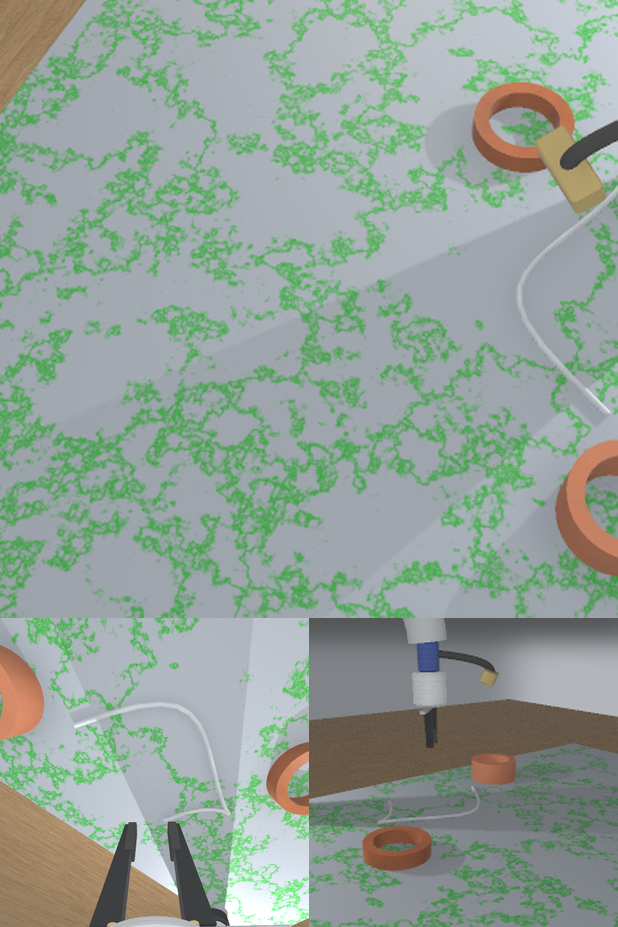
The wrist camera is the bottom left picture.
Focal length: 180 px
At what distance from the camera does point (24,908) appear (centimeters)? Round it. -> 144 centimeters
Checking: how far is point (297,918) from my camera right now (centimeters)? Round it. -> 41 centimeters
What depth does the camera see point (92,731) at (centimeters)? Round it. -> 24 centimeters
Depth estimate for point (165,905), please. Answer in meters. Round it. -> 1.41 meters
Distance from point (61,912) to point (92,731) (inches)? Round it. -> 73 inches
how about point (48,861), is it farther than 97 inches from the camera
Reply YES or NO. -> NO
